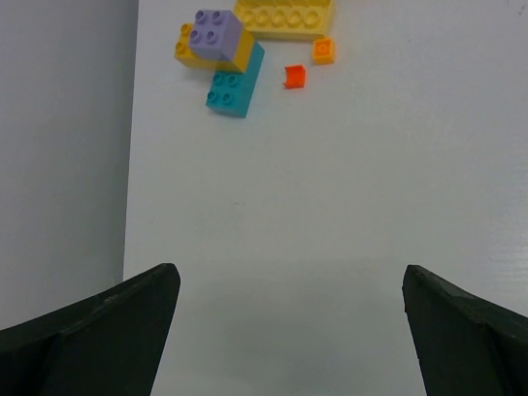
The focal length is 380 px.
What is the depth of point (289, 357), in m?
0.292
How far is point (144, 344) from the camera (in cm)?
12.0
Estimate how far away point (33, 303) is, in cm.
35.7
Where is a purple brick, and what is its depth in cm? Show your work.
Pixel: (215, 35)
Edge pixels: (194, 28), (238, 40)
Apparent size = √((238 - 194)² + (40 - 28)²) = 46 px
Actual size ≈ 3.5 cm
Distance from the camera = focal length × actual size / apparent size = 380 × 3.5 / 46 = 28.9 cm
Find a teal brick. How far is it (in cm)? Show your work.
Pixel: (230, 93)
Edge pixels: (220, 72), (256, 82)
Apparent size = √((256 - 220)² + (82 - 72)²) = 37 px
Actual size ≈ 3.1 cm
Distance from the camera = focal length × actual size / apparent size = 380 × 3.1 / 37 = 31.8 cm
